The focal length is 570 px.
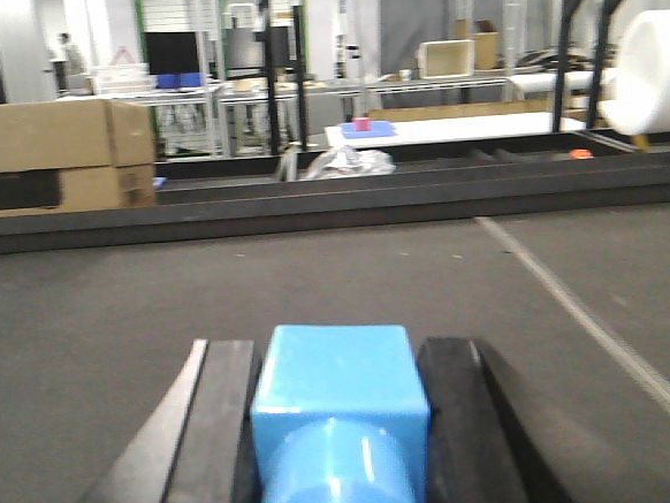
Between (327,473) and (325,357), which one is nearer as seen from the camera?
(327,473)

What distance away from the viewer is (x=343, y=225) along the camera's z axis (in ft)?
3.69

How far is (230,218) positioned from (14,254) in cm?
42.5

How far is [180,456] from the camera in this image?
81 millimetres

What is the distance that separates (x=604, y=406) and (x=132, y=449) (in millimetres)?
613

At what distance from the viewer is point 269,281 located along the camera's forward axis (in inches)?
36.69

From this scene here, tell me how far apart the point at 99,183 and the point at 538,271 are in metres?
0.81

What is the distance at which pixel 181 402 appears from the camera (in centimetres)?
9.2

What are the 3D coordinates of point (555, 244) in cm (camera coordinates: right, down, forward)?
(38.8, -1.3, 100.8)

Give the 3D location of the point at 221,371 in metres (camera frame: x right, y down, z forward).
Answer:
(-0.019, 0.020, 0.099)

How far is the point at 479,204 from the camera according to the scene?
1.16m

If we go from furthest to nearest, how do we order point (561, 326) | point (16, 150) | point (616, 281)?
point (16, 150) > point (616, 281) > point (561, 326)

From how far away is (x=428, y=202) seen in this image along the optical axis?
3.722ft

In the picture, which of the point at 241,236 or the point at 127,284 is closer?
the point at 127,284

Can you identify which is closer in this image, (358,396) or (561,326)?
(358,396)

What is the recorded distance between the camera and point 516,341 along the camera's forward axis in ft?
2.37

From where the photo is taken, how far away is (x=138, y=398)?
66.1 cm

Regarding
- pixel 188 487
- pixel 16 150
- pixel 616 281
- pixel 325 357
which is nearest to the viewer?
pixel 188 487

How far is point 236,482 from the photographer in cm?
7.7

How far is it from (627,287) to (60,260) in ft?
3.17

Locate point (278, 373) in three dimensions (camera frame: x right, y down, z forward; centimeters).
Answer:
(-1.0, 2.1, 9.9)

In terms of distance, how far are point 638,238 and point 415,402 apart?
1053 millimetres

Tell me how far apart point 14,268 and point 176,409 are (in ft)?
3.63
